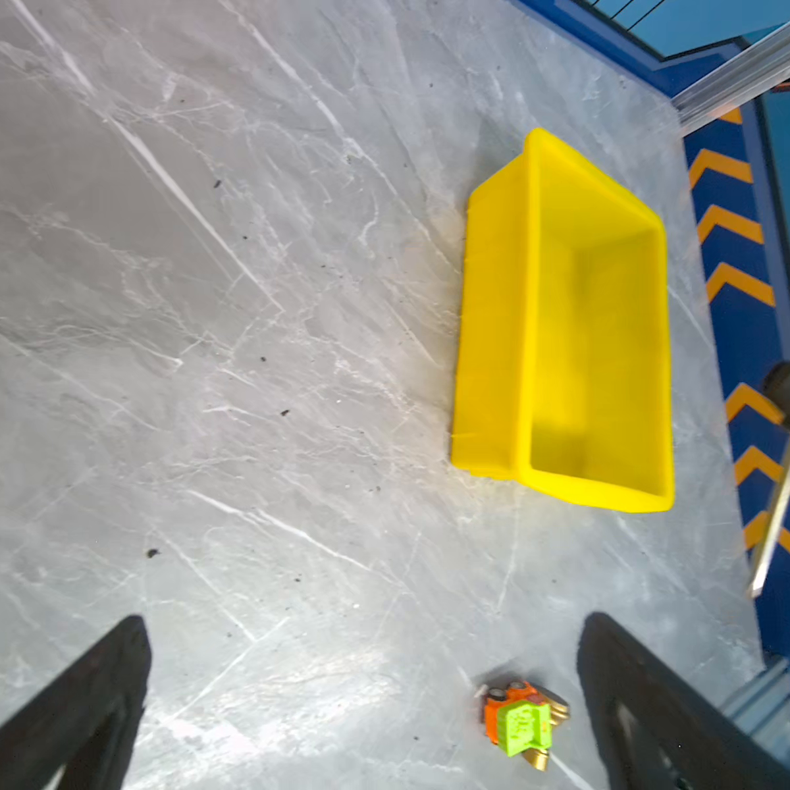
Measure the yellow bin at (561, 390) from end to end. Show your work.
True size ≈ 23.6 cm
Endpoints: (560, 498), (584, 159)
Size in pixels = √((584 - 560)² + (498 - 159)²) = 340 px
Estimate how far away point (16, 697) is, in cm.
19.4
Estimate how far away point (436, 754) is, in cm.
29.5
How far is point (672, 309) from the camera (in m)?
0.530
